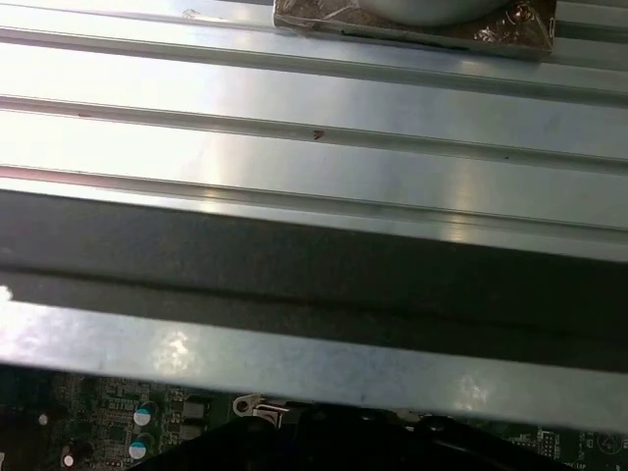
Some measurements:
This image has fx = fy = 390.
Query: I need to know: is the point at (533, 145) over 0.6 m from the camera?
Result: no
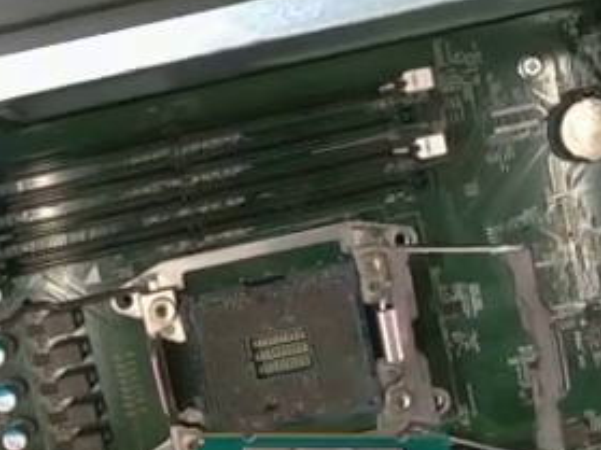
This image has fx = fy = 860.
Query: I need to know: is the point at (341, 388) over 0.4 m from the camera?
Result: no
